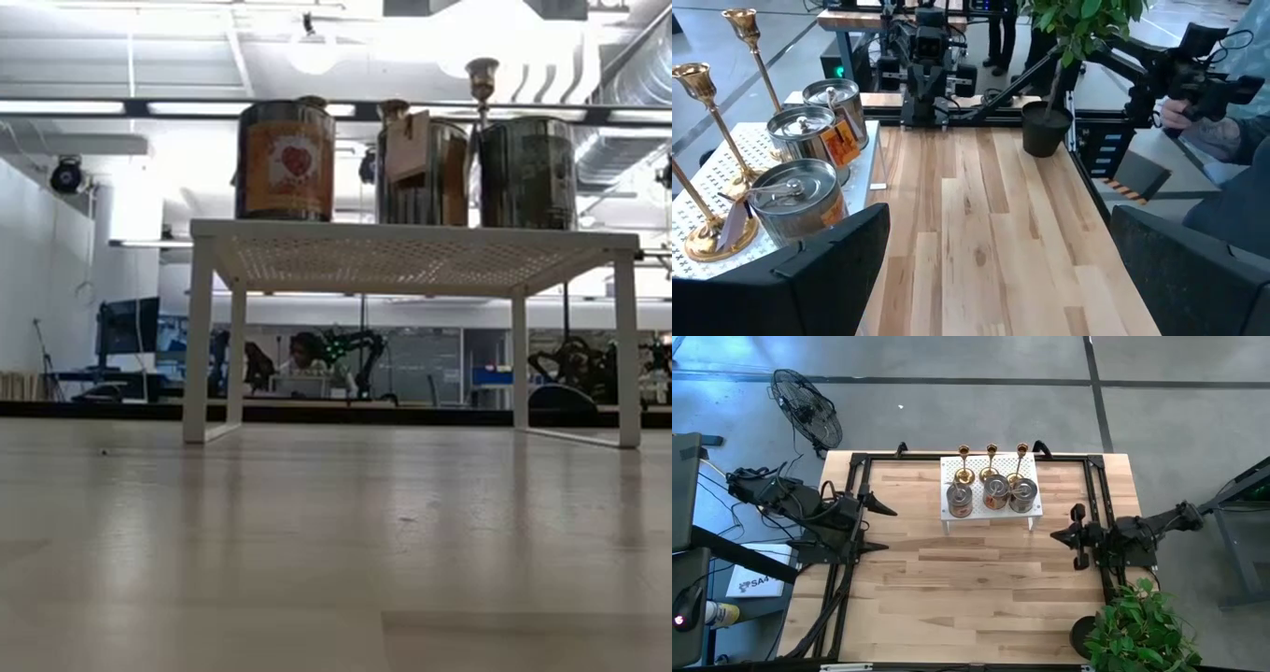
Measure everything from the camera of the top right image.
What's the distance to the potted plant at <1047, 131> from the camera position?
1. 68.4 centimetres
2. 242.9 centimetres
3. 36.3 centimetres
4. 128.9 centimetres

1. 68.4 centimetres

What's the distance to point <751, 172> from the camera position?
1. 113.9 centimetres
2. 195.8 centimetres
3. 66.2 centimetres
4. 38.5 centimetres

4. 38.5 centimetres

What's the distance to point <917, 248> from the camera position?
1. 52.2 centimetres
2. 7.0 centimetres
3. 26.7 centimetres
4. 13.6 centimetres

1. 52.2 centimetres

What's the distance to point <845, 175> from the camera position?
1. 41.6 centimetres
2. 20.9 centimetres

1. 41.6 centimetres

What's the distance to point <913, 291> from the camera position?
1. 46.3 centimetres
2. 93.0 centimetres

1. 46.3 centimetres

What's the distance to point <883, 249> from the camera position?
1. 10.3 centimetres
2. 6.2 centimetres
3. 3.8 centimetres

1. 10.3 centimetres

